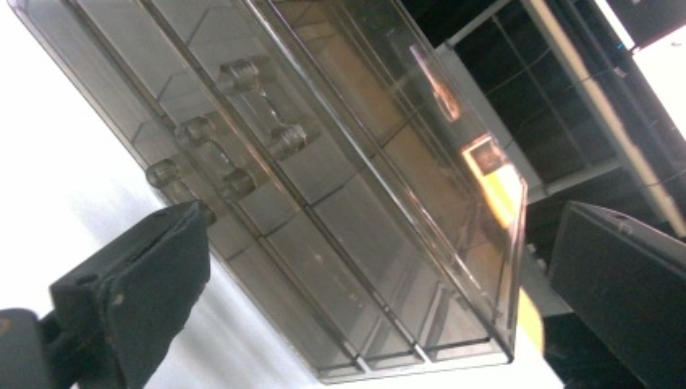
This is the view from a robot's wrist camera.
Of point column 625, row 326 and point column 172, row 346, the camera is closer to point column 625, row 326.
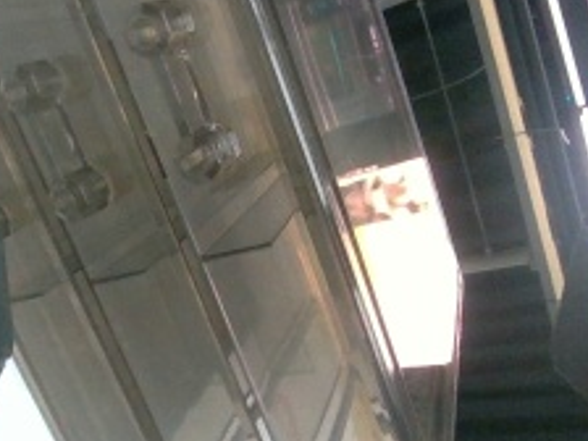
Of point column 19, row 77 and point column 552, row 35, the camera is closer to point column 19, row 77.
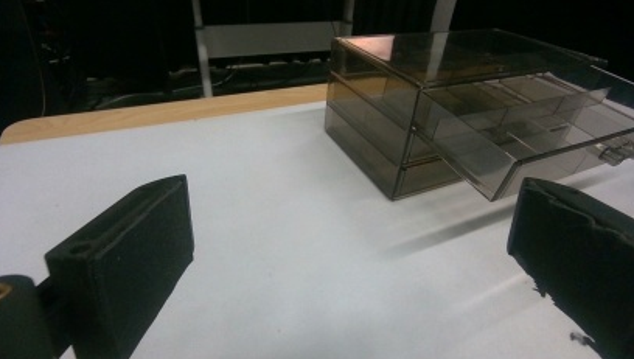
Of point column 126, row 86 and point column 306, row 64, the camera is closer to point column 126, row 86.
